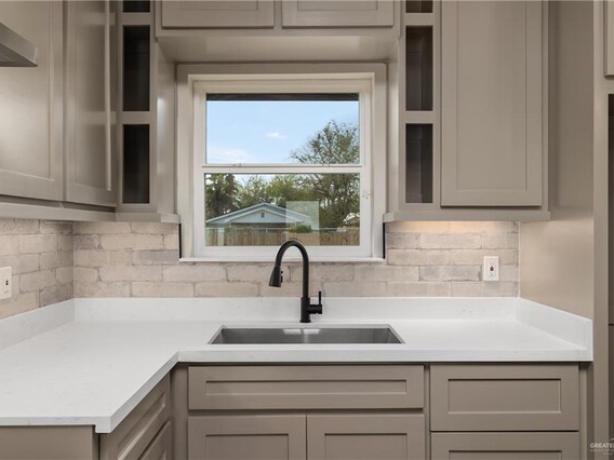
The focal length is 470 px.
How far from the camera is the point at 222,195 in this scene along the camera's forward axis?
2366 mm

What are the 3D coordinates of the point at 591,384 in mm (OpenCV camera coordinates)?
(1019, 555, 1666)

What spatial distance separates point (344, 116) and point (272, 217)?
637 millimetres

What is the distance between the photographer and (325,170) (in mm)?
2360

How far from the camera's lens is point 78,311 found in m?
2.23

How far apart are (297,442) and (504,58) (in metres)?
1.71

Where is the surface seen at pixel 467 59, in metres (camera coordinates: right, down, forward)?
(0.66, -0.70, 1.92)

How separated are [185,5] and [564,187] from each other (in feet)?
5.56

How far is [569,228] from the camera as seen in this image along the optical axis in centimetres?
180

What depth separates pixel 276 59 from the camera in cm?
226

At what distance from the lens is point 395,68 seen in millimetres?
2085

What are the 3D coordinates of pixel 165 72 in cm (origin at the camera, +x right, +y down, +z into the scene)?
(-64, -71, 210)

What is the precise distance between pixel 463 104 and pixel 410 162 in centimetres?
36

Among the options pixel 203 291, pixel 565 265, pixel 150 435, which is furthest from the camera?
pixel 203 291

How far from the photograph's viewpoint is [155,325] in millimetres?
2098

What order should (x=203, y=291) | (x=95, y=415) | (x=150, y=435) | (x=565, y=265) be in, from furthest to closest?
(x=203, y=291)
(x=565, y=265)
(x=150, y=435)
(x=95, y=415)

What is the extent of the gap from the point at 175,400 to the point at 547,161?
1731 millimetres

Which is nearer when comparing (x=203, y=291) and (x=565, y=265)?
(x=565, y=265)

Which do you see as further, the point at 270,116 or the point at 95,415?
the point at 270,116

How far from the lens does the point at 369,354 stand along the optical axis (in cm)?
166

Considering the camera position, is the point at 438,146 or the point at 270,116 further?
the point at 270,116

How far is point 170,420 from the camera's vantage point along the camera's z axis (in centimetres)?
165

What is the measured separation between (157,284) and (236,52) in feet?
3.80
